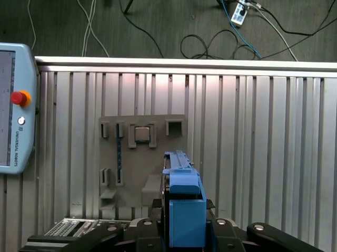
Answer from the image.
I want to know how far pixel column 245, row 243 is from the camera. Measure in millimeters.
Depth: 106 millimeters.
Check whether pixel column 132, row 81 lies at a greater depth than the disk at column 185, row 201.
Yes.
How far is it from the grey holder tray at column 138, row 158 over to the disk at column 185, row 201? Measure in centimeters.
Roughly 38.5 centimeters.
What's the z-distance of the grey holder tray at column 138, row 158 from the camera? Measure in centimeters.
Close to 49.3 centimeters.
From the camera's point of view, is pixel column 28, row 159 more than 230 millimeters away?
Yes.
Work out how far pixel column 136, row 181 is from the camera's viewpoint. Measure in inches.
It's roughly 19.5 inches from the lens.
